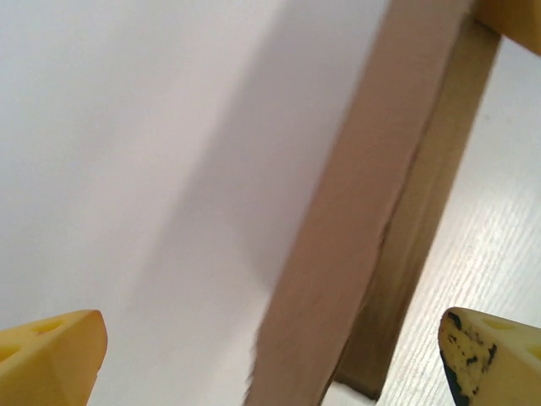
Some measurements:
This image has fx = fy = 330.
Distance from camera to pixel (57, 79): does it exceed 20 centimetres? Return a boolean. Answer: true
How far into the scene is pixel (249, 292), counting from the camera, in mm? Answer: Its depth is about 220 millimetres.
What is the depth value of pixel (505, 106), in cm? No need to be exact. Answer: Approximately 22 centimetres.
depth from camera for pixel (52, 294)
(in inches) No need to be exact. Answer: Roughly 9 inches from the viewpoint.
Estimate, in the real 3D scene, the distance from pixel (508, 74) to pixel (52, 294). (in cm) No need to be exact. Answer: That's roughly 35 centimetres.
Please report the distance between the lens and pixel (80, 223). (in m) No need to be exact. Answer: Looks like 0.23 metres.
